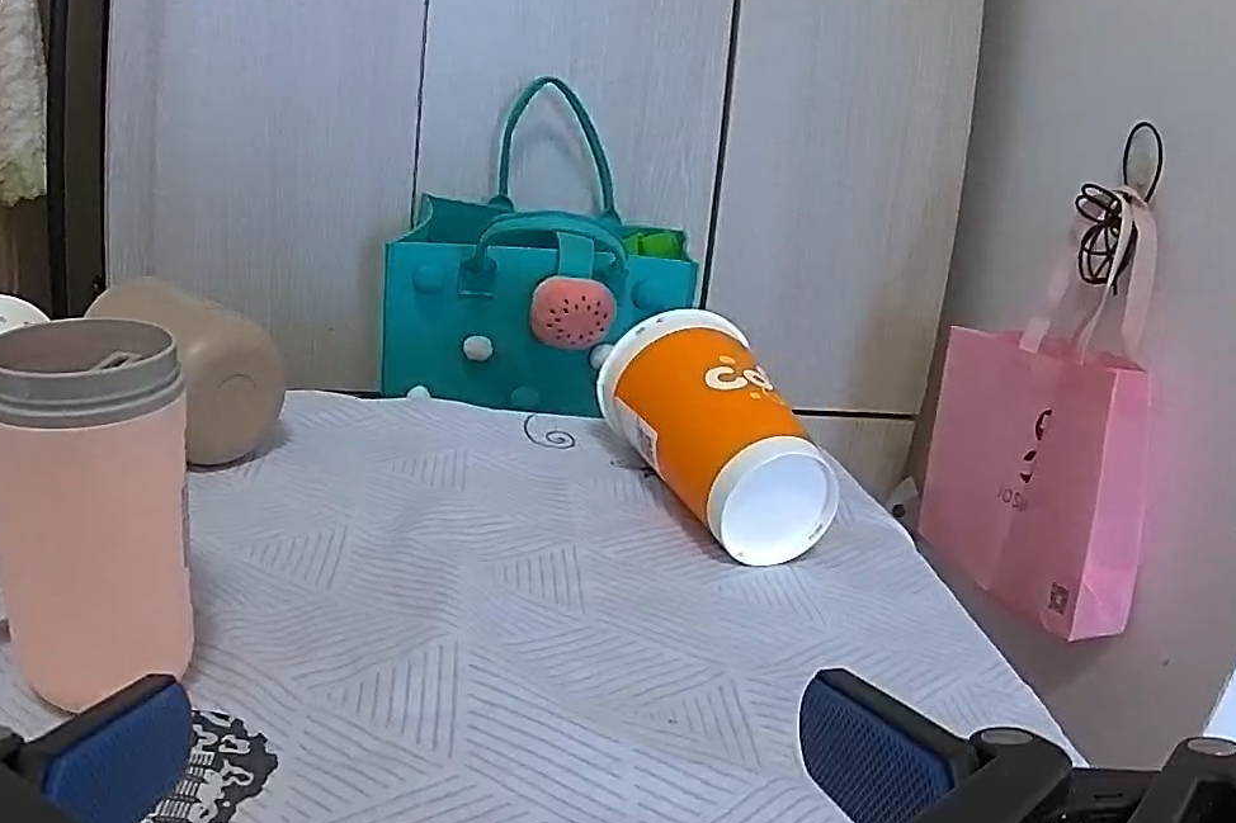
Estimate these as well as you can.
Q: How wide must the gripper open to fit around the orange cup located at [718, 434]? Report lengths in cm.
A: approximately 7.0 centimeters
Q: What's the straight distance from the white patterned cloth located at [509, 605] over to the teal bag located at [534, 313]? Report lengths in cm.
A: approximately 53.7 centimeters
Q: closer to camera: the orange cup located at [718, 434] or the teal bag located at [534, 313]?
A: the orange cup
Q: How much distance separates the camera from the pink bag located at [1036, 478]? Report lengths in cm.
A: approximately 84.8 centimeters
